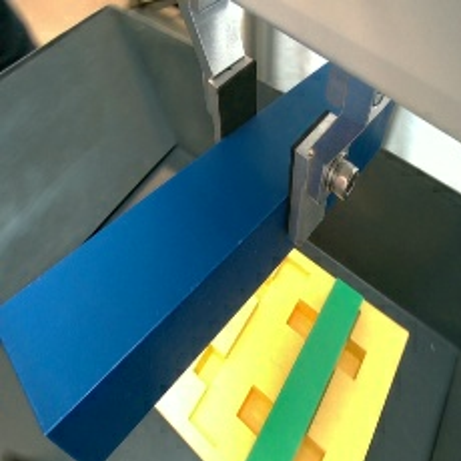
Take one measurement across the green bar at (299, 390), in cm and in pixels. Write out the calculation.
Actual size ≈ 3.7 cm
Edge pixels: (285, 384), (319, 400)
Size in the image = √((319 - 285)² + (400 - 384)²) = 38 px
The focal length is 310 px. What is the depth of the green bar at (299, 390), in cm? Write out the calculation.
Distance from the camera = focal length × actual size / size in the image = 310 × 3.7 / 38 = 30.2 cm
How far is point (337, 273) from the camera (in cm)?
48.1
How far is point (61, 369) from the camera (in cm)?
9.0
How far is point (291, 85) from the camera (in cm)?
54.6
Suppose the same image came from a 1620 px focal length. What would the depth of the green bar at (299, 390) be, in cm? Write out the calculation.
Distance from the camera = focal length × actual size / size in the image = 1620 × 3.7 / 38 = 157.7 cm
